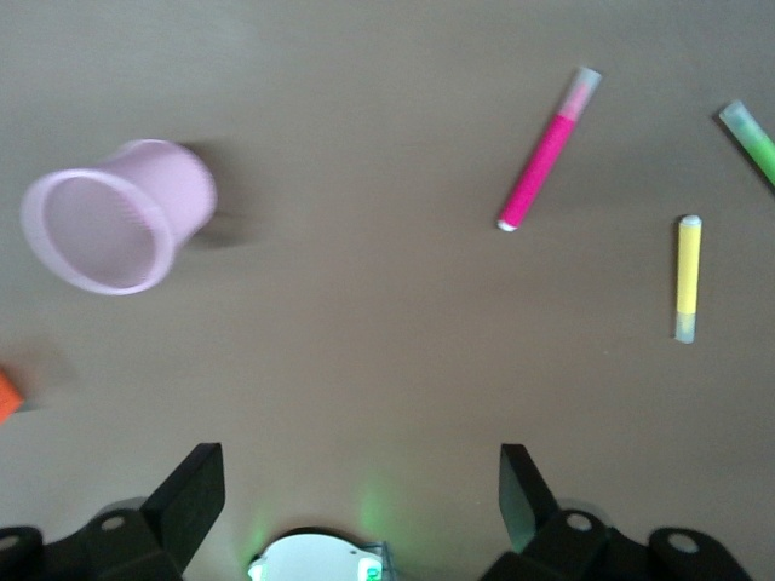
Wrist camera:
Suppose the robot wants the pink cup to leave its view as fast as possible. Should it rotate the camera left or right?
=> right
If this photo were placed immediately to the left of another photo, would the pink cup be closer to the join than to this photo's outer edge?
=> no
